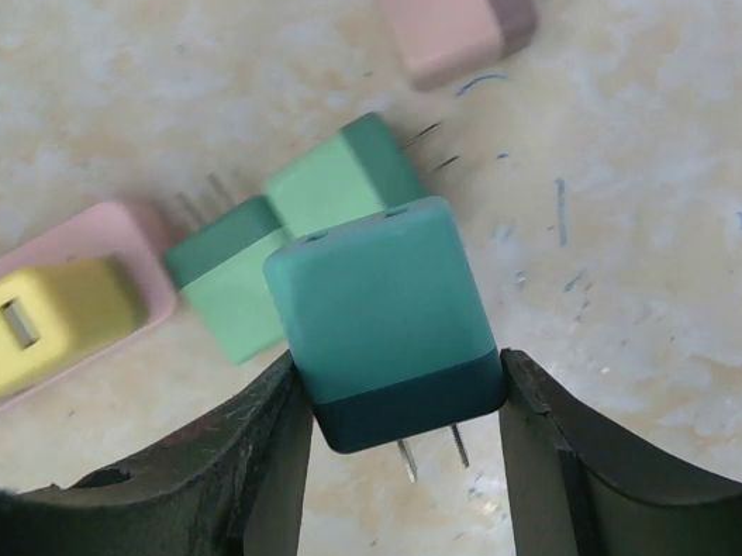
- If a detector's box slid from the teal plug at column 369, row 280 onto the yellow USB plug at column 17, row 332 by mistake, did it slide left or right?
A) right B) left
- B) left
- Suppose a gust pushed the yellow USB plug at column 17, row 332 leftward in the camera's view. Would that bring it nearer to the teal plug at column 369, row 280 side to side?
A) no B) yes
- A) no
